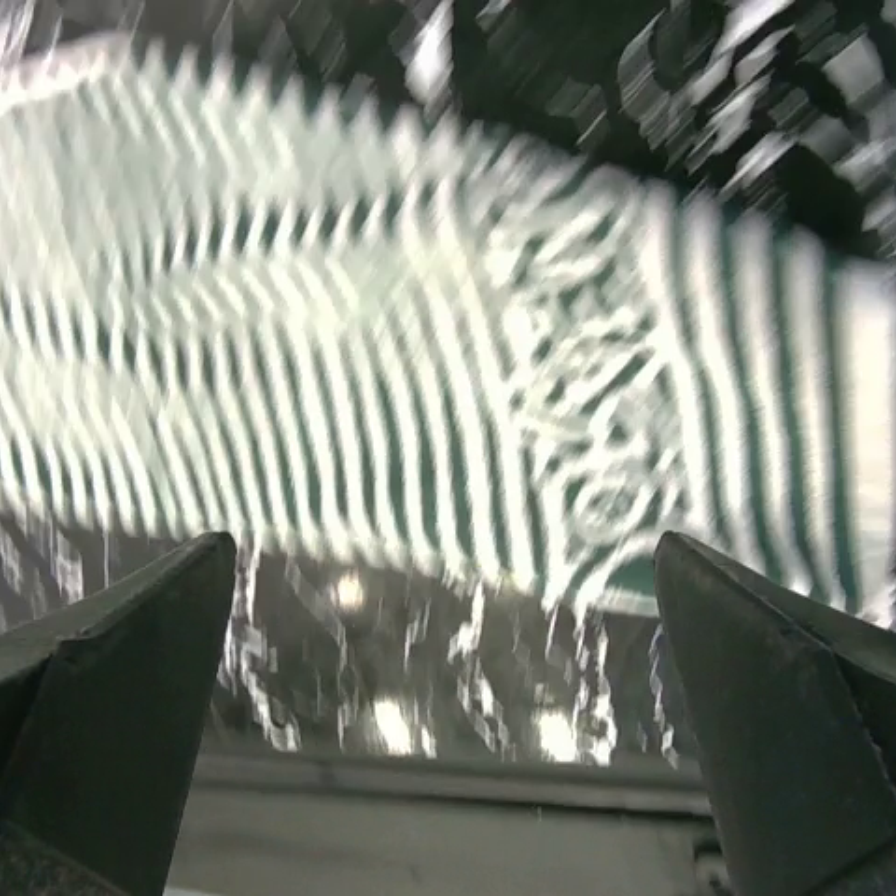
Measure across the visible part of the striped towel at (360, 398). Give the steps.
Physical span: about 22.9 cm
Edges: (335, 556), (407, 108)
Apparent span = sqrt((407 - 335)^2 + (556 - 108)^2) = 454 px
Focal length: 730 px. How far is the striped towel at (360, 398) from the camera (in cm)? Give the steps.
Distance from the camera = focal length * physical span / apparent span = 730 * 22.9 / 454 = 36.8 cm
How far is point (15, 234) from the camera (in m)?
0.40
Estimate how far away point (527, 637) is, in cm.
38.4
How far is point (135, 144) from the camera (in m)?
0.35
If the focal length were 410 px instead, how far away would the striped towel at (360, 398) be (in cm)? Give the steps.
Distance from the camera = focal length * physical span / apparent span = 410 * 22.9 / 454 = 20.7 cm
